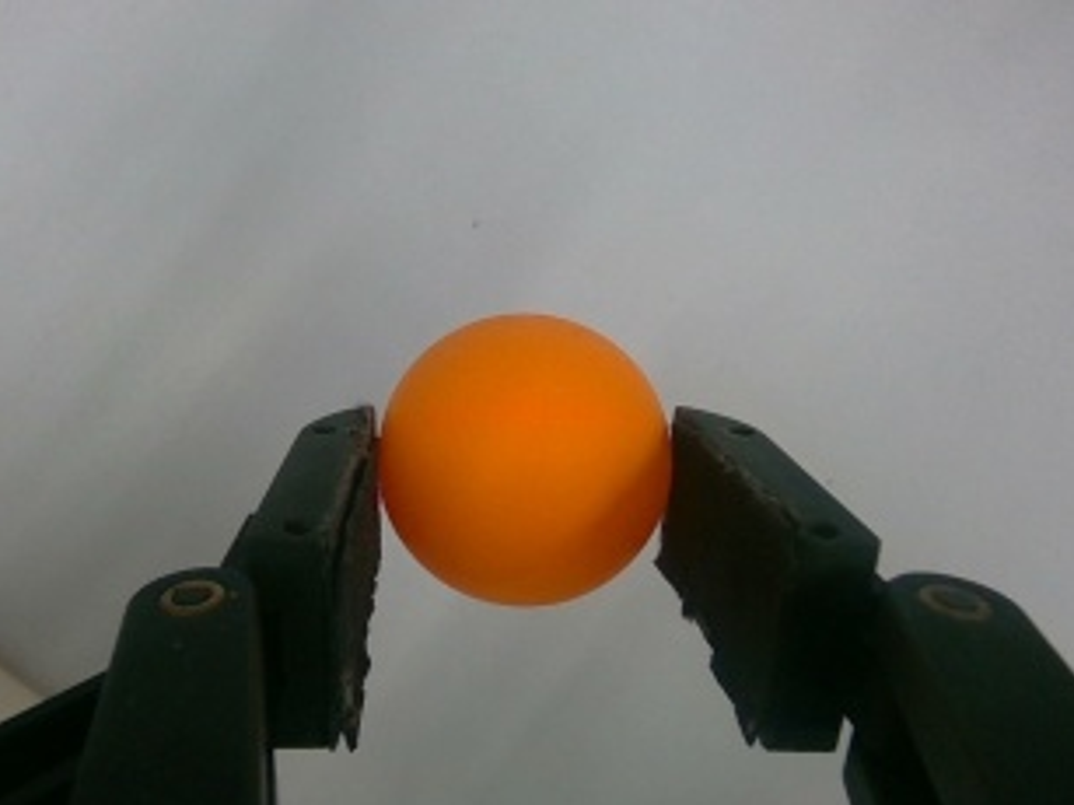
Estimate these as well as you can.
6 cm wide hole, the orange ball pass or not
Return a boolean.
true
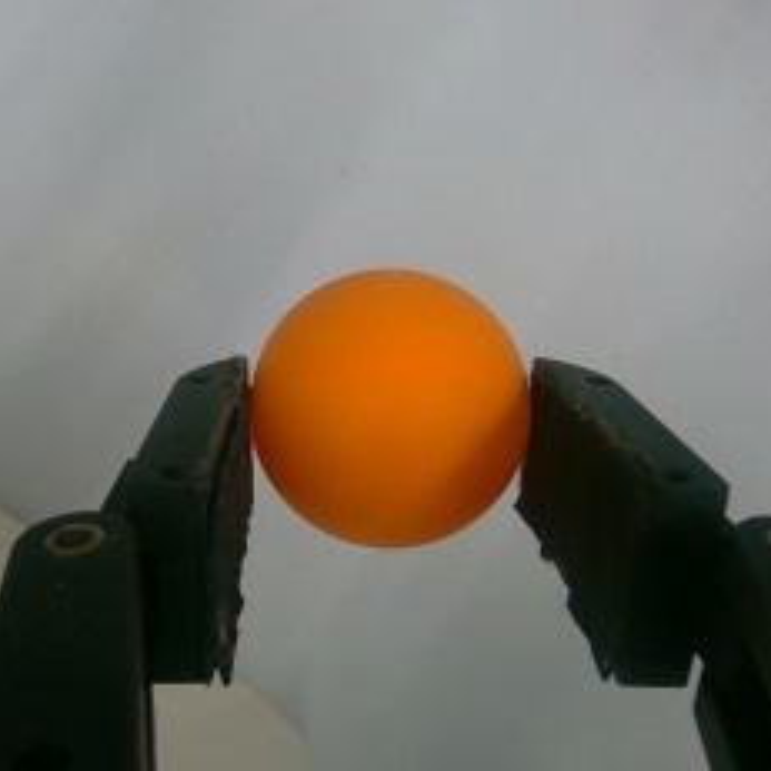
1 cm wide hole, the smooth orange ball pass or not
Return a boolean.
false
